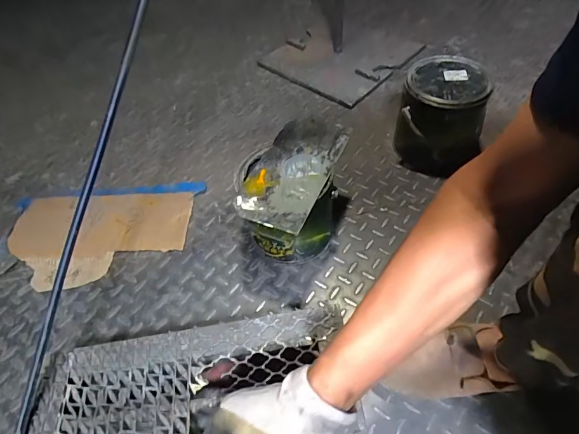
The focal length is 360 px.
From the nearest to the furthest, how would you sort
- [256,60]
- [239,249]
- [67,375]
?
[67,375] → [239,249] → [256,60]

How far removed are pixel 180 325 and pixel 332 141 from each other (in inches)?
15.87

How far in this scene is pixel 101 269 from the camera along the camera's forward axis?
68.7 cm

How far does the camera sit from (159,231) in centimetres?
74.1

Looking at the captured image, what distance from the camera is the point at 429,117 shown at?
674 millimetres

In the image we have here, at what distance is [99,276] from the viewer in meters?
0.68

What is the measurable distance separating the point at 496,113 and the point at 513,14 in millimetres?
491

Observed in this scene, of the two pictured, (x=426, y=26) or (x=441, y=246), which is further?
(x=426, y=26)

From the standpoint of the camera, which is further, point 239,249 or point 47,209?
point 47,209

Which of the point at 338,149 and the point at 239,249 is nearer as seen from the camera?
the point at 338,149

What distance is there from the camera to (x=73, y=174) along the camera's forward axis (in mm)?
843

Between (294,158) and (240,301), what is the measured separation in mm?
261

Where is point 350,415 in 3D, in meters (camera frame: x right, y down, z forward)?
(0.051, 0.167, 0.304)

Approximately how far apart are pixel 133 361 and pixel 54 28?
1206mm

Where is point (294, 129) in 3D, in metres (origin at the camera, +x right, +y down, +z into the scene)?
(0.008, -0.154, 0.633)

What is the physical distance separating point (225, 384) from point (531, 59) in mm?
1092

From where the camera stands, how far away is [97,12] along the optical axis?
3.538 feet

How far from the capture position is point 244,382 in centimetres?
46.0

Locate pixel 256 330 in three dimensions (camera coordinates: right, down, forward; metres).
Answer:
(-0.044, 0.154, 0.488)

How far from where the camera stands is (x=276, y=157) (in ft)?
1.96

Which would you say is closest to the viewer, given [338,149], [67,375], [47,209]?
[67,375]

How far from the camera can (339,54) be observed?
39.46 inches

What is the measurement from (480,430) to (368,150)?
0.55 metres
